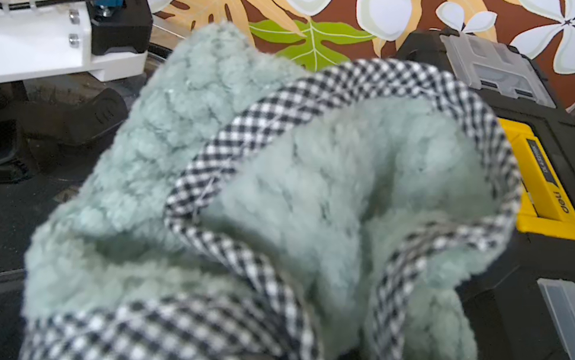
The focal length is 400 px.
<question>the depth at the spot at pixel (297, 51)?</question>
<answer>60.5 centimetres from the camera.</answer>
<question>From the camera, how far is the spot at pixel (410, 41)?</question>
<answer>Its depth is about 45.2 centimetres.</answer>
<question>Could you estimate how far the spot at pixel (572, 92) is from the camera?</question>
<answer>Around 53.2 centimetres.</answer>
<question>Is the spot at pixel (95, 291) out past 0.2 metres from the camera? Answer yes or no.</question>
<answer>No</answer>
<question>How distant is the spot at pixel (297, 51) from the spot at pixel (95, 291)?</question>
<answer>57.1 centimetres</answer>
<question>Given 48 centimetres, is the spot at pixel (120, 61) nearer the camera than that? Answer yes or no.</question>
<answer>Yes</answer>
